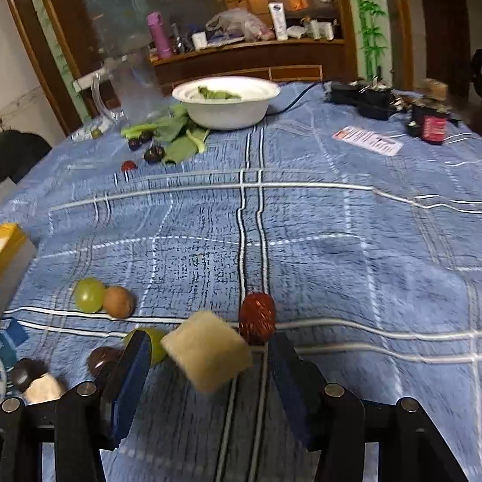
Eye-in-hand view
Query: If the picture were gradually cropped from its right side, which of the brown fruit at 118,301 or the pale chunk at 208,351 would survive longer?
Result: the brown fruit
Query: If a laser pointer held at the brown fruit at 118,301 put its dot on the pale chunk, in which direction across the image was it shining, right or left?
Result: right
